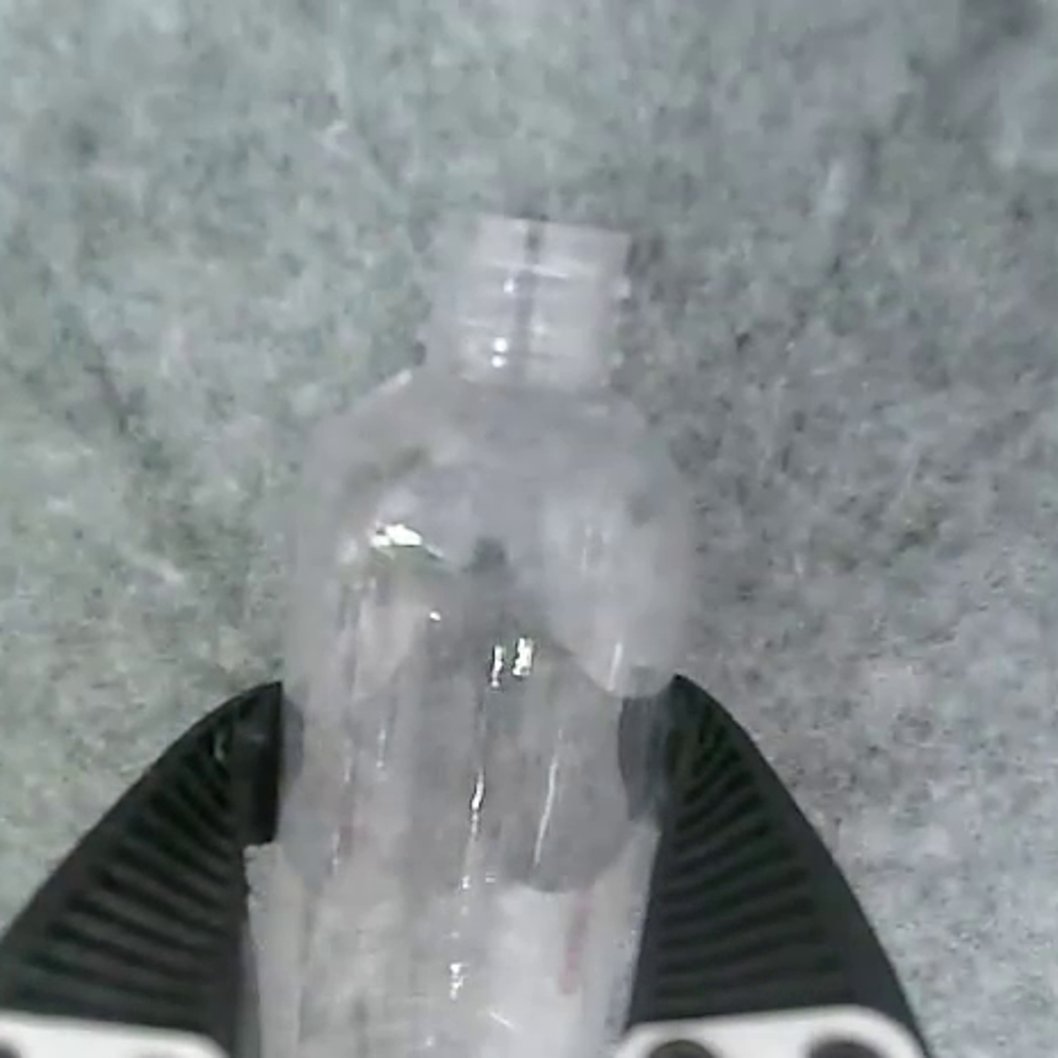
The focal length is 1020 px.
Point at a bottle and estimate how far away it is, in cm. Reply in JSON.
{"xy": [493, 552], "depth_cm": 11.4}
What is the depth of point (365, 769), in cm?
12.0
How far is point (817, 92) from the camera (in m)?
0.11
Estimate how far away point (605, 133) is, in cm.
11.2
